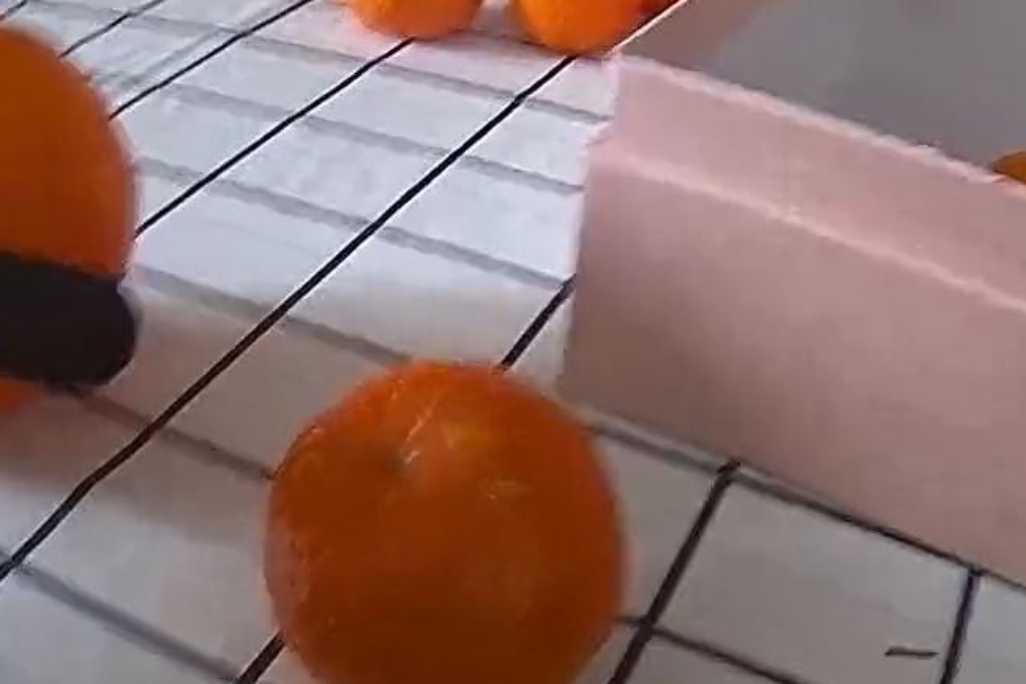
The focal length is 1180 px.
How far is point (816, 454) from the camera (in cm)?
19.0
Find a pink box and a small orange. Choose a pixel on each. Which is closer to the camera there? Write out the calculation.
Pink box: at (804, 291), depth ≈ 17.4 cm
Small orange: at (444, 539), depth ≈ 13.8 cm
Comparison: 13.8 < 17.4
Closer to the camera: small orange
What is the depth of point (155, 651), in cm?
17.3
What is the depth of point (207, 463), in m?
0.204
